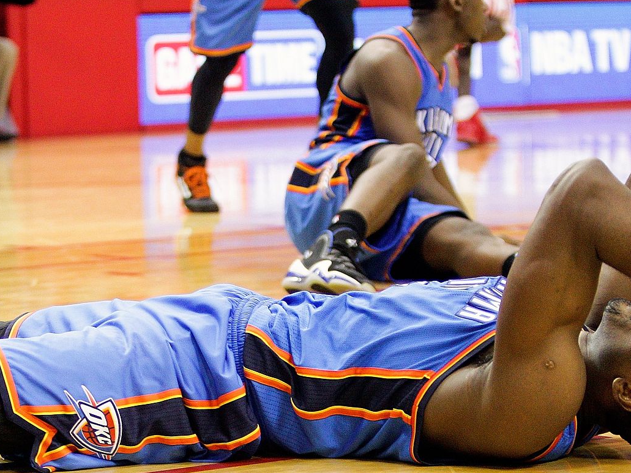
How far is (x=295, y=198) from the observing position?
7.38 m

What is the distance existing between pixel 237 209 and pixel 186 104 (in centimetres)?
844

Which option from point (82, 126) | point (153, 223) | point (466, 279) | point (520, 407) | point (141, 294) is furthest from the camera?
point (82, 126)

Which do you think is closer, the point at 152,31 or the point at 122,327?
the point at 122,327

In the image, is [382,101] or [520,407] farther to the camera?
[382,101]

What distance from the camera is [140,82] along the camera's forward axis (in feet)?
61.1

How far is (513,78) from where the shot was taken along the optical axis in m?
20.6

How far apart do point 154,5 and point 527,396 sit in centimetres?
1505

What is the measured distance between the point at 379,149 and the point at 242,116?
40.5 ft

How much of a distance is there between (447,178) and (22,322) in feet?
12.0

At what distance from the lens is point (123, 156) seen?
49.7 feet

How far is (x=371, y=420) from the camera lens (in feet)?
12.5

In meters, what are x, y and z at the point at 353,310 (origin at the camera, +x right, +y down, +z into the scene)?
(0.06, 0.11, 3.99)

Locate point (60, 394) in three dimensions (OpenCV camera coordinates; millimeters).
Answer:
(-350, 217, 3658)

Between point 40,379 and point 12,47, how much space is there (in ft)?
44.9

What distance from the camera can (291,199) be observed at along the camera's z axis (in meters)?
7.42

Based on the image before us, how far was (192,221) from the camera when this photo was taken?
9.75m

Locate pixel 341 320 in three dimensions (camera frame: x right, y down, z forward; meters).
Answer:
(0.04, 0.12, 3.96)

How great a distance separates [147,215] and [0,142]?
7.49 meters

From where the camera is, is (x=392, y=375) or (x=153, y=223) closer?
(x=392, y=375)

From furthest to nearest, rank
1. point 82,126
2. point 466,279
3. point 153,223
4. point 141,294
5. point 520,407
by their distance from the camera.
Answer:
point 82,126
point 153,223
point 141,294
point 466,279
point 520,407

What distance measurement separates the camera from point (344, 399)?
3817mm

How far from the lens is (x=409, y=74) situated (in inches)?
283
